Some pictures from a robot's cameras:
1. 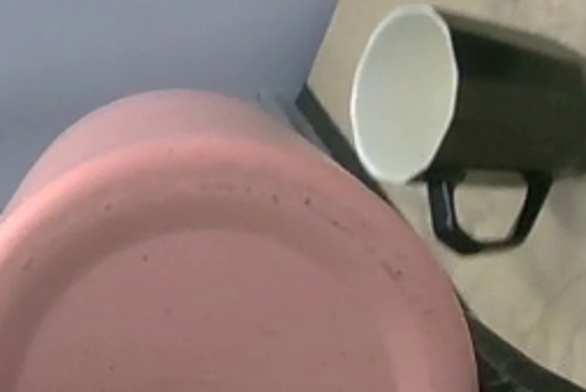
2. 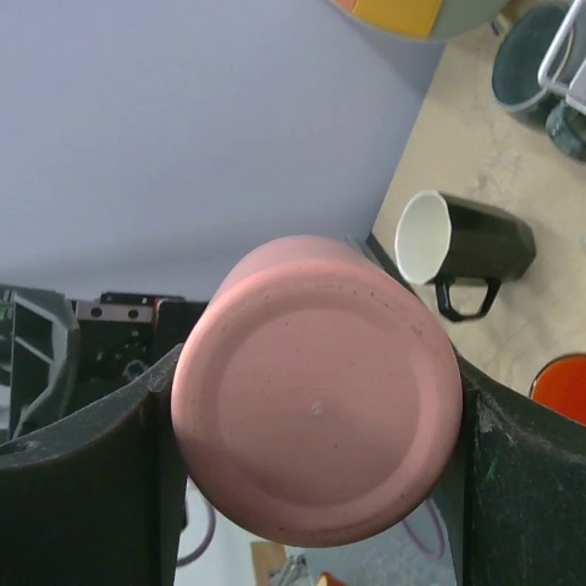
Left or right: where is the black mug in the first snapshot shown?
right
